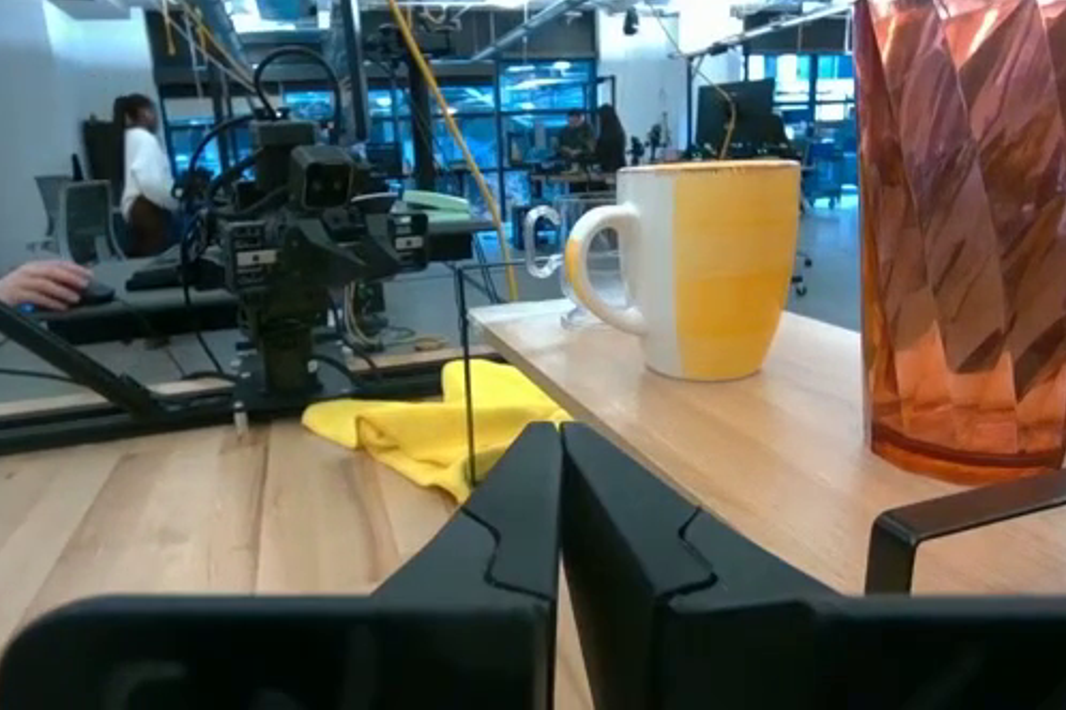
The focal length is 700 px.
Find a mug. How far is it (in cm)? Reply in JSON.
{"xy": [703, 219], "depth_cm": 30.2}
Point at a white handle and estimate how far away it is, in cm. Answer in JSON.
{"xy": [617, 217], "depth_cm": 32.5}
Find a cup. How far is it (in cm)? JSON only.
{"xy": [598, 257], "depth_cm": 35.3}
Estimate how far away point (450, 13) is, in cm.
543.3
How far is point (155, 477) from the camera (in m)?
0.594
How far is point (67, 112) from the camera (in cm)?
515.0
